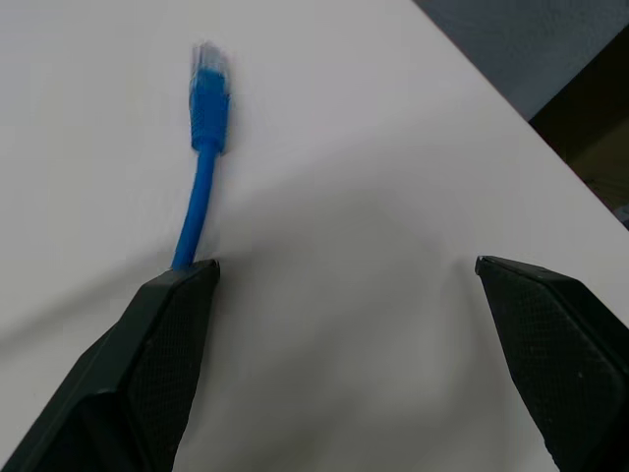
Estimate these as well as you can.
> Now determine: pixel (173, 397) or pixel (314, 232), which is farther from the camera?
Pixel (314, 232) is further away.
> How far is pixel (405, 369) from me, looking through this camera?
It's 10.0 centimeters away.
> How far are pixel (173, 397) and pixel (289, 211) from each other?
Just about 5.8 centimeters.
> how far pixel (371, 395) from pixel (314, 232)
Approximately 4.5 centimeters.
> Quick one: depth of pixel (371, 395)?
9.7 centimeters or so.
